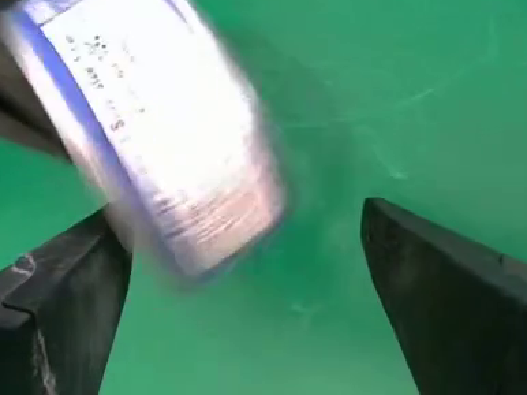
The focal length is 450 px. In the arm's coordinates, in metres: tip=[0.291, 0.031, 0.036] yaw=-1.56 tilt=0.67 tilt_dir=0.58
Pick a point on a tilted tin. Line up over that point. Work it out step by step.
Tilted tin: pixel (150, 108)
Where the gripper would land: (259, 221)
Offset right in the picture: about -0.015 m
Offset up in the picture: about 0.023 m
Picture right, in the arm's axes = (cos(yaw), sin(yaw)) = (cos(-1.56), sin(-1.56)) = (0.011, -1.000)
Picture up, in the arm's axes = (-sin(yaw), cos(yaw)) = (1.000, 0.011)
Move = offset right * picture right + offset up * picture up = -0.015 * (0.011, -1.000) + 0.023 * (1.000, 0.011) = (0.023, 0.015) m
New position = tip + move = (0.291, 0.031) + (0.023, 0.015) = (0.314, 0.046) m
Distance to move = sqrt(0.023^2 + 0.015^2) = 0.027 m
Lined up already (within 0.02 m)? 0.027 >= 0.02, so no
